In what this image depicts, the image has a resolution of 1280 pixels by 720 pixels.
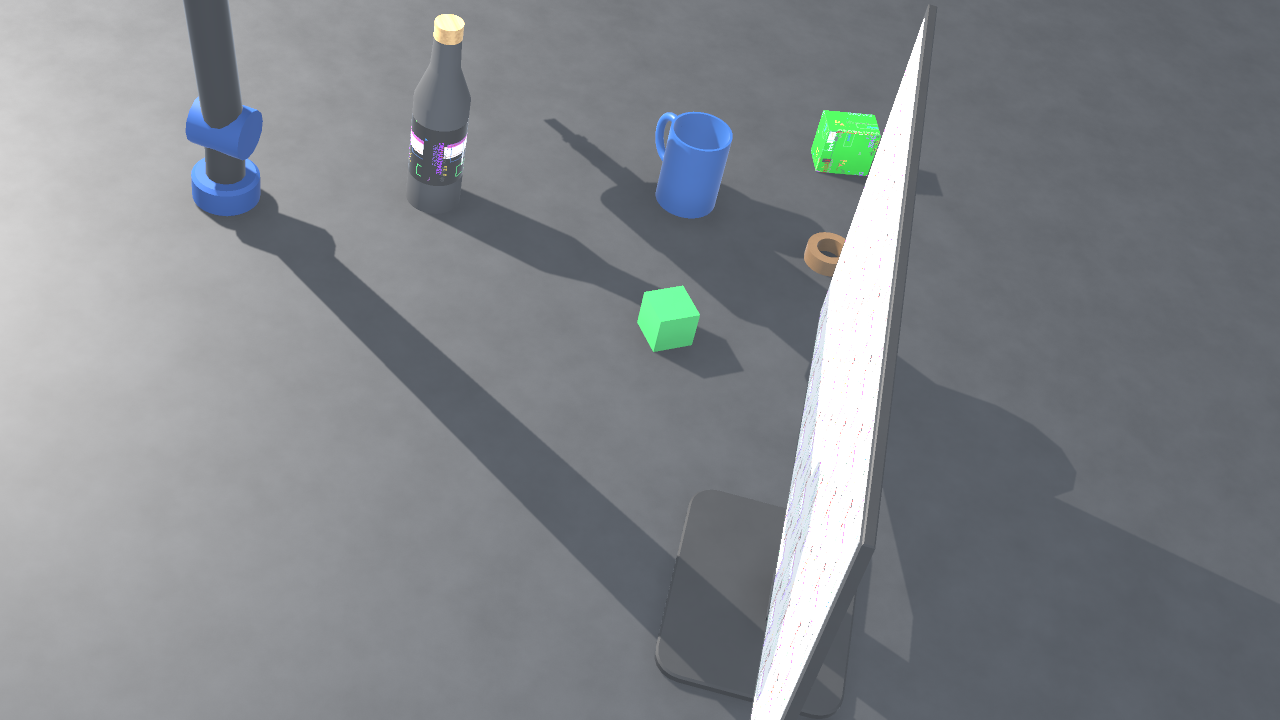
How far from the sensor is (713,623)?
1386 mm

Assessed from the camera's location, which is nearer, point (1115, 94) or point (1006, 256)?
point (1006, 256)

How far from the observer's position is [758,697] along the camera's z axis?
3.933 ft

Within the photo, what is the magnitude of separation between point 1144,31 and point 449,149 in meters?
1.133

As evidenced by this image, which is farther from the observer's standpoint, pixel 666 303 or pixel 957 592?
pixel 666 303

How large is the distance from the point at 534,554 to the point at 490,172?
21.26 inches

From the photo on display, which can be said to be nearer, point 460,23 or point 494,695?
point 494,695

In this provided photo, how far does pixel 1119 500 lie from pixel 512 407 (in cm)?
62.7

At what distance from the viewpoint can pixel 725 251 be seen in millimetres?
1754

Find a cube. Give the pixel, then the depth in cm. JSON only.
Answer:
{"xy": [668, 318], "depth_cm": 159.7}

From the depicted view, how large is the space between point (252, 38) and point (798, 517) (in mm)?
1007

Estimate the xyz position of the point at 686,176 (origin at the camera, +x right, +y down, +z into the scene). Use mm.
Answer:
(52, -206, 1741)

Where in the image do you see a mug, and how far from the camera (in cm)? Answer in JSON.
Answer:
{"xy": [691, 162], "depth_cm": 172.6}

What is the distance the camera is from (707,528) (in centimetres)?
146.0

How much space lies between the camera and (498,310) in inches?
64.09

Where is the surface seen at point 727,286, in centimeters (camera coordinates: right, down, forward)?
(9.7, -8.1, 171.4)

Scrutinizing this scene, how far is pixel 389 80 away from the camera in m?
1.867

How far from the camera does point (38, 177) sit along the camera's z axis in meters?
1.649

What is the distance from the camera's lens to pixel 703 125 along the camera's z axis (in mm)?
1771
